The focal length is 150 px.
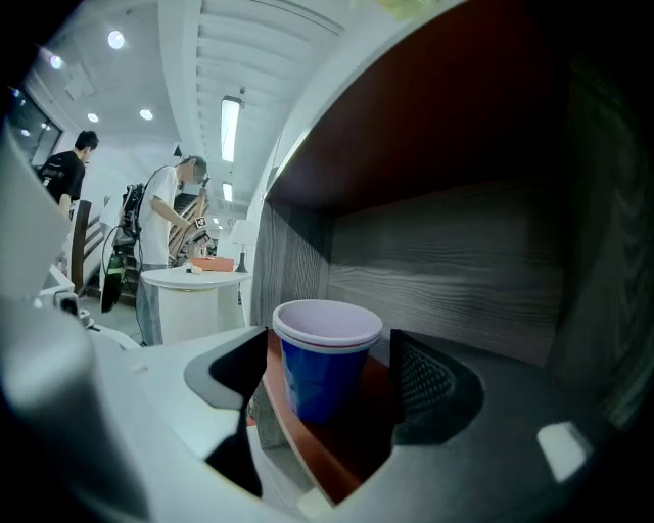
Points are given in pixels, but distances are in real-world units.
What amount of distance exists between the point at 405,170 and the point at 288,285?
0.733 feet

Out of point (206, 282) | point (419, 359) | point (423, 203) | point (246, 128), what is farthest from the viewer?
point (246, 128)

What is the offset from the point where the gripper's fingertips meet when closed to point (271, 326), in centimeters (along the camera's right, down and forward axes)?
(-8.4, 5.7, 12.4)

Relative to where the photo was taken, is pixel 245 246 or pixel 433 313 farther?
pixel 245 246

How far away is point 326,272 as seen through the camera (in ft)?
0.940

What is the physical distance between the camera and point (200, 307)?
0.592 m

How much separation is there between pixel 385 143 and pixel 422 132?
2.6cm

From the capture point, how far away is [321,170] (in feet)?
0.446

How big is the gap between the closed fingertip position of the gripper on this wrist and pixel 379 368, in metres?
0.112

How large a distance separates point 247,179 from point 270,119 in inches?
72.83

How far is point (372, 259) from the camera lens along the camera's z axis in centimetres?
20.1

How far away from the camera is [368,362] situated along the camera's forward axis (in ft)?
0.546

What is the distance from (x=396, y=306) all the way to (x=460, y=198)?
130 mm

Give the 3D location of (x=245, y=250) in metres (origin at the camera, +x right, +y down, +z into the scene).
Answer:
(-0.629, -0.060, 1.110)

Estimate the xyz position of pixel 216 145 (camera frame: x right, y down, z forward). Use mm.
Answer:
(-1853, -1887, 1894)

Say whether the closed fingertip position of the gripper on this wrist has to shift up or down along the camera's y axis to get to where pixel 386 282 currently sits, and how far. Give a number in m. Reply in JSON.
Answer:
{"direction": "up", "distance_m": 0.024}

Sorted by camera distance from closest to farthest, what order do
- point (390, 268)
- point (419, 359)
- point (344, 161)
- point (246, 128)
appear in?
point (419, 359) < point (344, 161) < point (390, 268) < point (246, 128)

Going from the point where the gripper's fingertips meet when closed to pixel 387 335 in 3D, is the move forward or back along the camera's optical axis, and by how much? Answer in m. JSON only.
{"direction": "forward", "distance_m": 0.060}

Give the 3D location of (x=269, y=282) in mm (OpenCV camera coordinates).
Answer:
(-91, 37, 231)

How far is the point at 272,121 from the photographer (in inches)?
60.51

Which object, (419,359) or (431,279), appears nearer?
(419,359)

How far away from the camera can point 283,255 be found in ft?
0.797

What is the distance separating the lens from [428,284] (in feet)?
0.445

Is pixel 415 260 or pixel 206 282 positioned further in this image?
pixel 206 282

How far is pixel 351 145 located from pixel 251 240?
1067 mm

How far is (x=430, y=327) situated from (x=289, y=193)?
227mm

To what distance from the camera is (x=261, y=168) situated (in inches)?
102.51
